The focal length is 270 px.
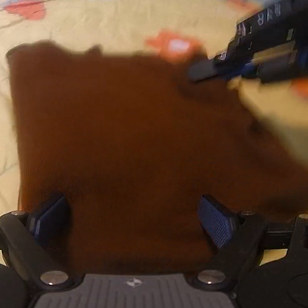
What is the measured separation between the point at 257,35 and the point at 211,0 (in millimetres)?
564

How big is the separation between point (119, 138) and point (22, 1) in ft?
1.712

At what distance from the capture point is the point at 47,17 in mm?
422

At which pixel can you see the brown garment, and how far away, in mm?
(130, 140), 195 mm

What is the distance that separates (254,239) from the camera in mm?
83

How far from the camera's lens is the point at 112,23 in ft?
1.394

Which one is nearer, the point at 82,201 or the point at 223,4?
the point at 82,201

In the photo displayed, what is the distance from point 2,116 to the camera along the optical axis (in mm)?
232

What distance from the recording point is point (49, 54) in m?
0.271

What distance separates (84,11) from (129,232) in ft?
1.504

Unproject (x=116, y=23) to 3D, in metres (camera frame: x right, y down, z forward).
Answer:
(-0.063, -0.227, 0.427)

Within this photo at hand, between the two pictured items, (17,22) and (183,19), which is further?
(183,19)

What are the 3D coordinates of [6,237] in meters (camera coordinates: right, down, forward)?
(-0.050, 0.030, 0.079)

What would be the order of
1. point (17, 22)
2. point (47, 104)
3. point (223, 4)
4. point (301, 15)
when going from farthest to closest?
point (223, 4) → point (17, 22) → point (47, 104) → point (301, 15)

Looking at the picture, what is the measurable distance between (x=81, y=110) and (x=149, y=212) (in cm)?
10.2

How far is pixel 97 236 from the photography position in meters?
0.141

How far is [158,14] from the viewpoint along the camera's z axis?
0.485 metres

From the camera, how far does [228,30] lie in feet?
1.584
